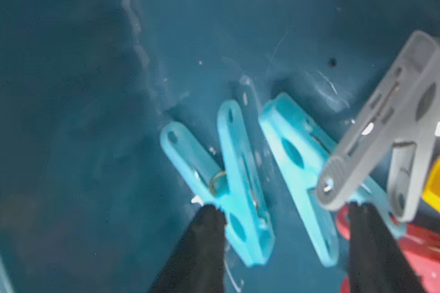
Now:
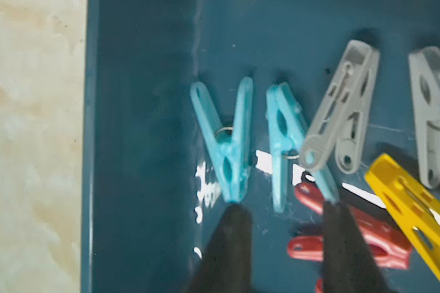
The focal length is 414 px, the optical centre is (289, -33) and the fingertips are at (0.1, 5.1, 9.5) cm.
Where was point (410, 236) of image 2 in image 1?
out of view
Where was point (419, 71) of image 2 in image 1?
out of view
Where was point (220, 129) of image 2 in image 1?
[215, 176]
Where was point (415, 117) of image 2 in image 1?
out of view
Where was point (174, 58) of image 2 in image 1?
[132, 101]
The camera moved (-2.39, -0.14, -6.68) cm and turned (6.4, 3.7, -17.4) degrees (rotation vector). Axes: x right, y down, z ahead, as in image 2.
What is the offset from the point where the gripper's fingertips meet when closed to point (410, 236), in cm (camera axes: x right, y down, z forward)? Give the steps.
Same point in image 1: out of view, so can't triangulate
Depth by eye ≈ 17.7 cm
Right of the camera ≈ 5.2 cm
Down from the camera ≈ 10.7 cm
From the fingertips = (right, down, depth) − fingertips = (5.2, 10.7, 17.7) − (0.1, 5.1, 9.5) = (5.1, 5.6, 8.2) cm
Would the fingertips close on that exact spot? no
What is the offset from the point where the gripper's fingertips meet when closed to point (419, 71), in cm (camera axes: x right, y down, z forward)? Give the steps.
Same point in image 1: out of view, so can't triangulate
Depth by eye ≈ 17.8 cm
Right of the camera ≈ 5.6 cm
Down from the camera ≈ 4.2 cm
From the fingertips = (right, down, depth) − fingertips = (5.6, 4.2, 17.8) − (0.1, 5.1, 9.5) = (5.5, -0.9, 8.3) cm
Would the fingertips close on that exact spot? no
